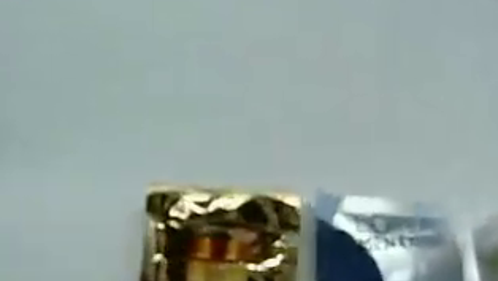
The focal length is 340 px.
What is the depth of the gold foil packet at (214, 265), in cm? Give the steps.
True size: about 6.0 cm
Edges: (144, 263), (295, 269)
Size in pixels = sqrt((295 - 144)^2 + (269 - 263)^2) = 151 px
Distance from the camera = focal length * true size / size in pixels = 340 * 6.0 / 151 = 13.5 cm
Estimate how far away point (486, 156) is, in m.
0.195
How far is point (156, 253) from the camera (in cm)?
12.9
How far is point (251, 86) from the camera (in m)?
0.188
